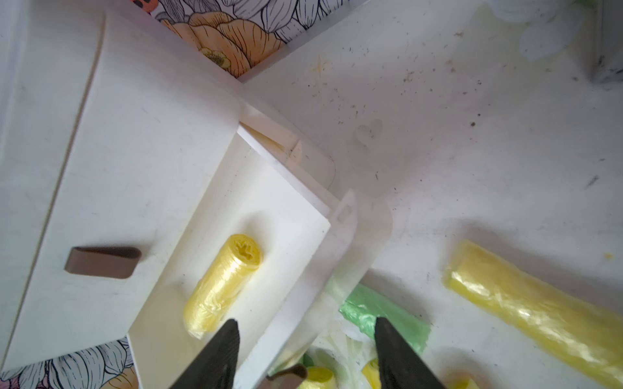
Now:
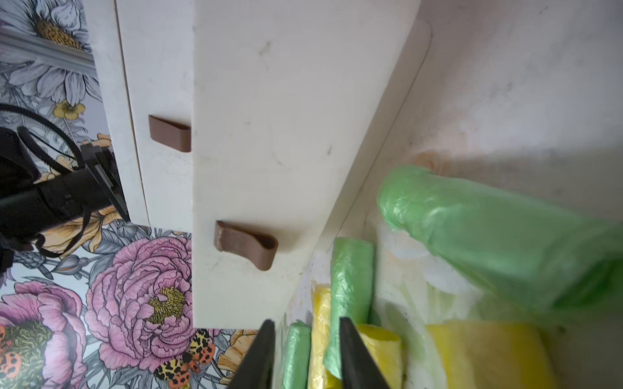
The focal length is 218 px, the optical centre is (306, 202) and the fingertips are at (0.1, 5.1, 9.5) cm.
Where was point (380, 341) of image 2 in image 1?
[323, 383]
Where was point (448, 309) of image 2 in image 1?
[359, 350]
